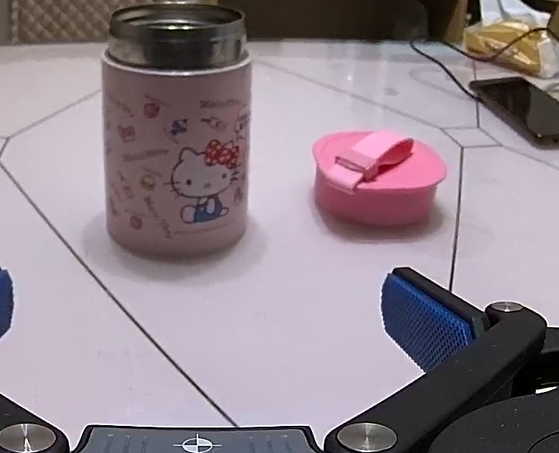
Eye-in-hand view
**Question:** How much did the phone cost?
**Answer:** Can't tell from the photo.

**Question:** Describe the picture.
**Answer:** An open pale pink Hello Kitty container stands beside a bright pink lid on a light surface with dark lines, with a dark phone in the background and a gripper with blue pads in front.

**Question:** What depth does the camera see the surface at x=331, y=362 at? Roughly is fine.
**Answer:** About 26 cm

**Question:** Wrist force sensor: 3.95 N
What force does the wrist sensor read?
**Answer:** The wrist force sensor reads 3.95 N.

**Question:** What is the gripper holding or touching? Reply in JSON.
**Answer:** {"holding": null, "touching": null}

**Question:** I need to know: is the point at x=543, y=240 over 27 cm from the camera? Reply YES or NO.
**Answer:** YES

